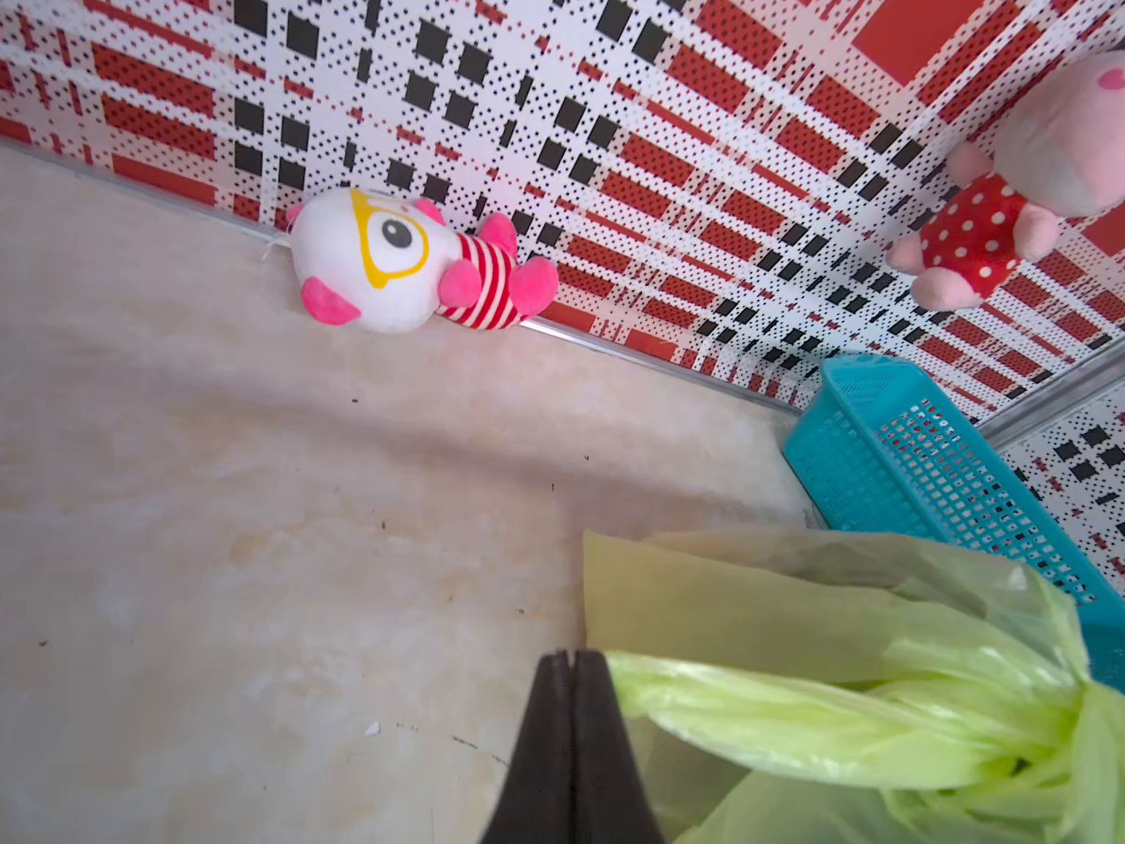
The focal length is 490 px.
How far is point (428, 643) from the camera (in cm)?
27.8
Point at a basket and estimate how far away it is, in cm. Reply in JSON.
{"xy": [887, 464], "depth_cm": 44.3}
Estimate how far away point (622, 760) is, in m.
0.068
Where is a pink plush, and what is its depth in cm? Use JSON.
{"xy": [1091, 134], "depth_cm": 33.0}
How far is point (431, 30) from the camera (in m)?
0.338
